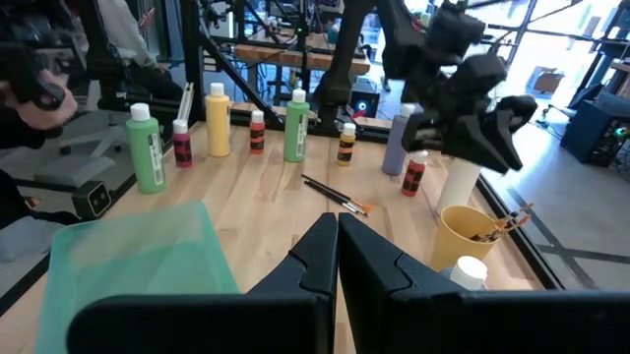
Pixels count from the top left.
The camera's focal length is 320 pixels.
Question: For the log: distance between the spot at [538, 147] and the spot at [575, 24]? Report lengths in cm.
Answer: Approximately 162.2 centimetres.

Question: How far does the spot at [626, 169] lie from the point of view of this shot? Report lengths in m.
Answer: Its depth is about 2.788 metres.

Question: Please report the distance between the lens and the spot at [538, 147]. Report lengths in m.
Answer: Depth: 3.121 metres.

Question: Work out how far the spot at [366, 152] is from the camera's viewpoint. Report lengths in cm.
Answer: 83.5 centimetres from the camera.

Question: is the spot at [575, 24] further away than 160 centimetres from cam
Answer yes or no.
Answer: yes

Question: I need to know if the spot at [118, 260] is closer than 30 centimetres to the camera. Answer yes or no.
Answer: no

